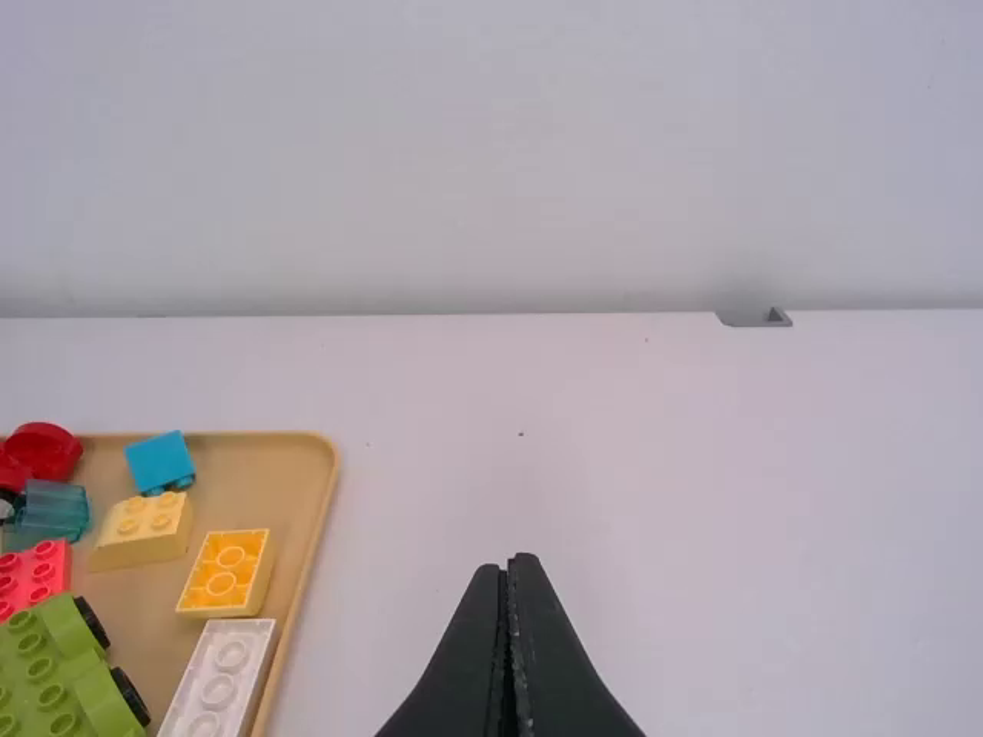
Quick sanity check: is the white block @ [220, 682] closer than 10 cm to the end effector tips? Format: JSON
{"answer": false}
